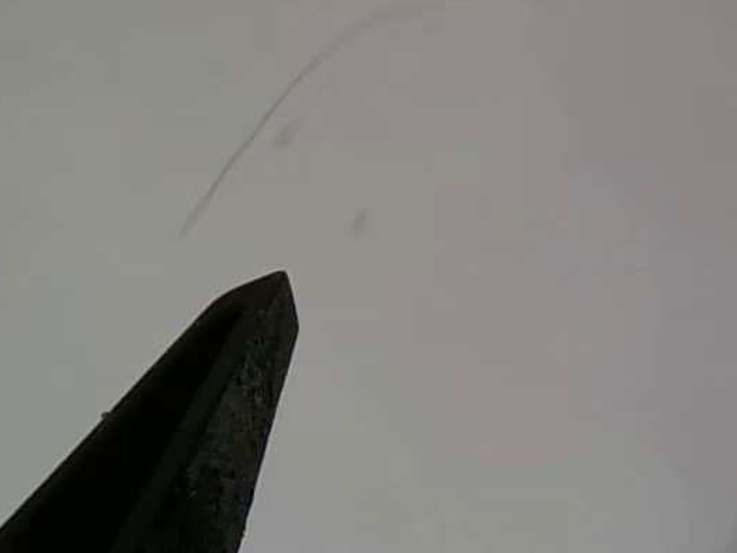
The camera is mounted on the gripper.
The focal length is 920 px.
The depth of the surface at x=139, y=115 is 41.6 cm.
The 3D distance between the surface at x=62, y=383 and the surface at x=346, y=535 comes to 12.8 cm.
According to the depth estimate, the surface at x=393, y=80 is 44.9 cm from the camera.
